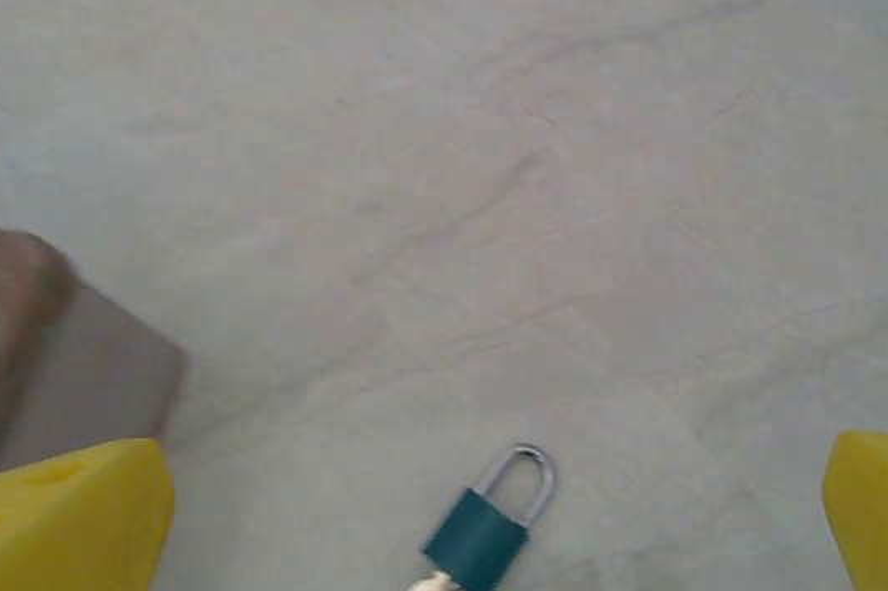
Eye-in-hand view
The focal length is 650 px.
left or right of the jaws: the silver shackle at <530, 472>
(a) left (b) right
(b) right
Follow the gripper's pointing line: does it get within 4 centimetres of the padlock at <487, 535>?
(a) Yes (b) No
(b) No
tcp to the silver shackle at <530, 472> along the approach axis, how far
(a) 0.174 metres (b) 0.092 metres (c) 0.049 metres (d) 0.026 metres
(b) 0.092 metres
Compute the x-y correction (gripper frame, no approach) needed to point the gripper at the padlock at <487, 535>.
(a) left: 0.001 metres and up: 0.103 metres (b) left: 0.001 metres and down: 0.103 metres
(b) left: 0.001 metres and down: 0.103 metres
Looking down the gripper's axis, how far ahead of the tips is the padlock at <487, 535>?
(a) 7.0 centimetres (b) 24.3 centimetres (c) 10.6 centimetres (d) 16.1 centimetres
(a) 7.0 centimetres
